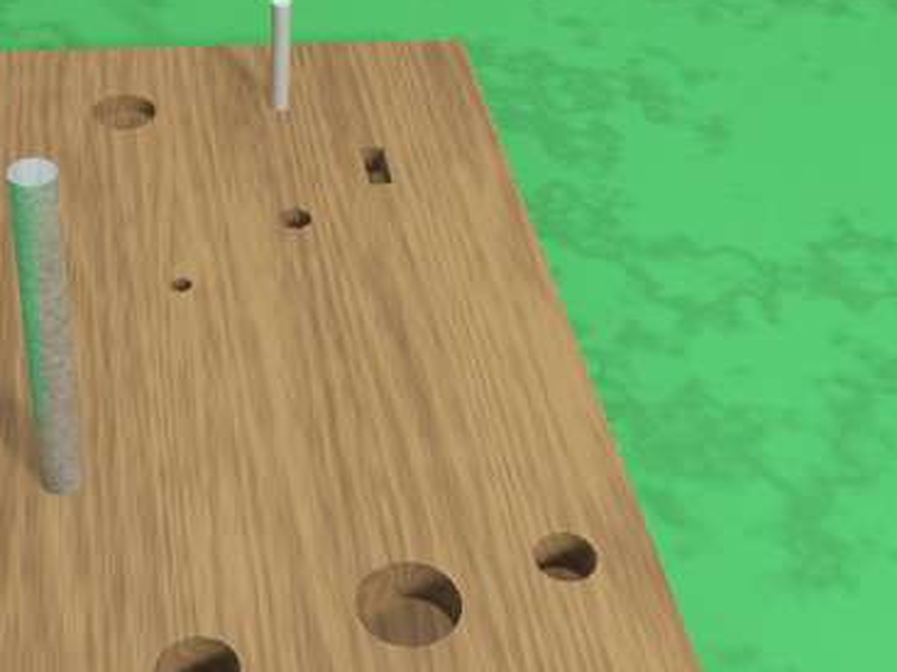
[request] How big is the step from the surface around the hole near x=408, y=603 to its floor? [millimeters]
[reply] 9 mm
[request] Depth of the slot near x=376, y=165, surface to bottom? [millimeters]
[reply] 7 mm
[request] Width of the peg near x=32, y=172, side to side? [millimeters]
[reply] 7 mm
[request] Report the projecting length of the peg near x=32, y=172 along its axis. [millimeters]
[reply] 61 mm
